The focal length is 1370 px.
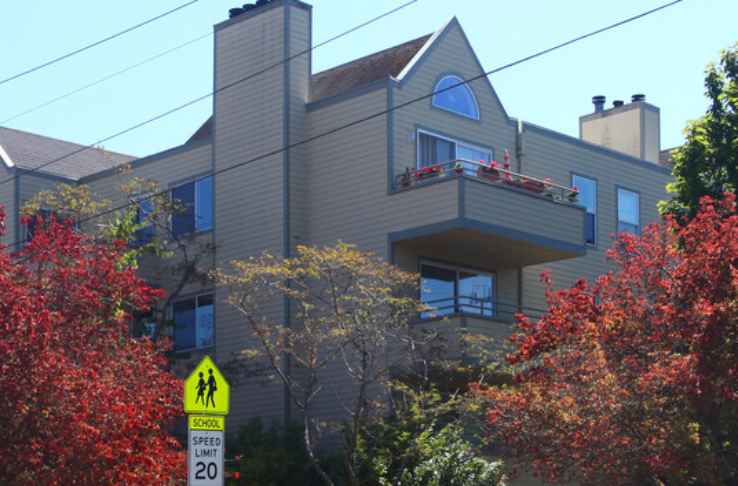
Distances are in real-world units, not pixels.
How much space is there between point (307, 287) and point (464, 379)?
12.2 ft

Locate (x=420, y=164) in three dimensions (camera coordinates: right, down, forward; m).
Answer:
(1.13, -1.72, 29.88)

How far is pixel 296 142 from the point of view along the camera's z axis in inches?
1212

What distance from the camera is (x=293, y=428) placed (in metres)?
26.5

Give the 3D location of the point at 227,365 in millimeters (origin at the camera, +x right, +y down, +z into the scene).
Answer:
(-3030, 2637, 29539)

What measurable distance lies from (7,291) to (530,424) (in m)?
7.76

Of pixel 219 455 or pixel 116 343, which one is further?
pixel 116 343

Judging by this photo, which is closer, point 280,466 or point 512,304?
point 280,466

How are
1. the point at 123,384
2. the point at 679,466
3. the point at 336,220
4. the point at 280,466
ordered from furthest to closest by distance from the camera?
the point at 336,220 > the point at 280,466 > the point at 123,384 > the point at 679,466

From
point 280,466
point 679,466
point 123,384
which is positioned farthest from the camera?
point 280,466

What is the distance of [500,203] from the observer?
2863 cm

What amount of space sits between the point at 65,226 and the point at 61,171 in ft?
57.4

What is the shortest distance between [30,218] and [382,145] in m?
7.49

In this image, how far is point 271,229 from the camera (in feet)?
100

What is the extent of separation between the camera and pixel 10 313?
64.6 ft

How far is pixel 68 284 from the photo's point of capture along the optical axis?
21485 millimetres

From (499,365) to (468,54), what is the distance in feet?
30.8

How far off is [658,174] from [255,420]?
1559cm

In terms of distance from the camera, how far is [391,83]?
29.3 m

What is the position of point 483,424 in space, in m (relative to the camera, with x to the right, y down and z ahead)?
(2.02, 3.18, 23.91)

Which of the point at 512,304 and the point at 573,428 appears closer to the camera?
the point at 573,428

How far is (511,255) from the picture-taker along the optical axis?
30.5 metres

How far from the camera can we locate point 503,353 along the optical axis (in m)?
27.3
